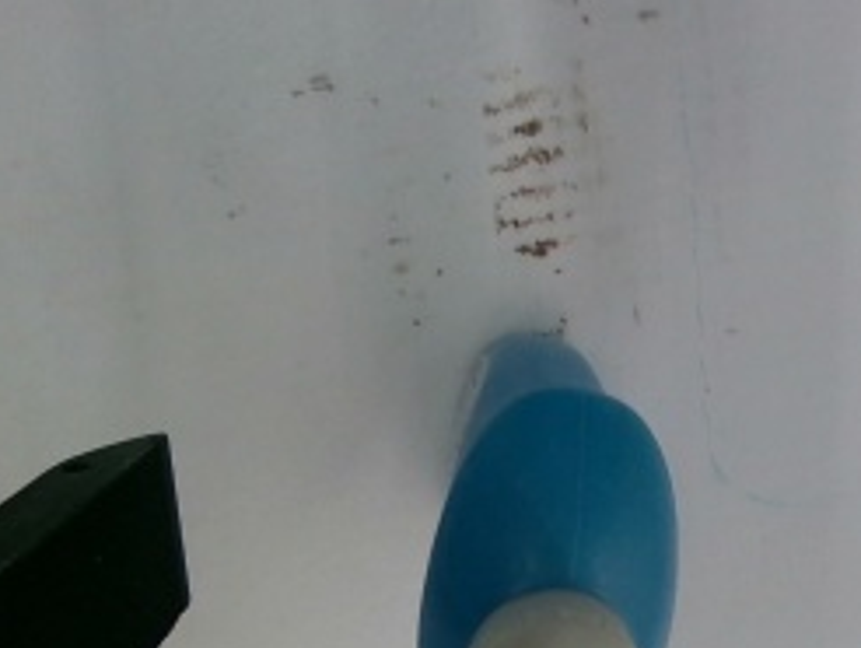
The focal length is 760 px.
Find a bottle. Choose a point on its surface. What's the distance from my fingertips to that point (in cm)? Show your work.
Where the fingertips would meet: pixel (537, 474), depth ≈ 11.2 cm
Bottle: pixel (547, 593), depth ≈ 14.1 cm
Forward = object depth − fingertip depth = 14.1 − 11.2 = 2.9 cm
Right of the fingertips ≈ 0.4 cm
Down from the fingertips ≈ 2.4 cm
Total distance = √(forward² + right² + down²) = √(2.9² + 0.4² + 2.4²) = 3.8 cm
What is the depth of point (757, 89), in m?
0.287
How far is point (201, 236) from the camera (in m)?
0.297
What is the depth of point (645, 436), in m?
0.164
